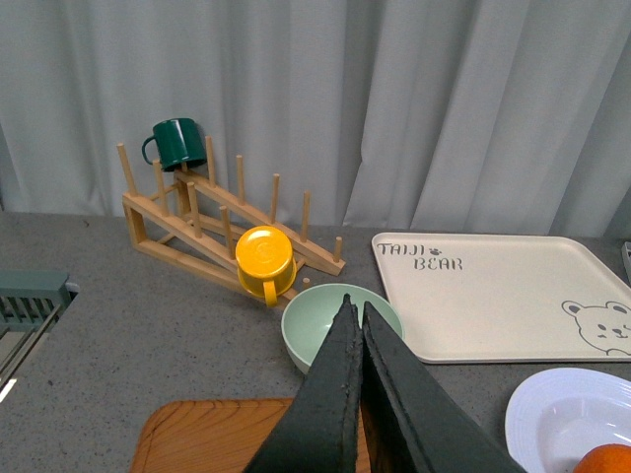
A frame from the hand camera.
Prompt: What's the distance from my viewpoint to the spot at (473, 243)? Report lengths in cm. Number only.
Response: 71.0

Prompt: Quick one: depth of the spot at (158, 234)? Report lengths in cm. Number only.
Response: 65.5

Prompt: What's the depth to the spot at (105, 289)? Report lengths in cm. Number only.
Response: 55.1

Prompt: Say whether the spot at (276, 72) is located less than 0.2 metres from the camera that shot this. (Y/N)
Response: N

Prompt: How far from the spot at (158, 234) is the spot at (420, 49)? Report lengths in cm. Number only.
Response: 50.0

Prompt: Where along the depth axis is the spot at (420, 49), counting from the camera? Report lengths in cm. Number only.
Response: 56.8

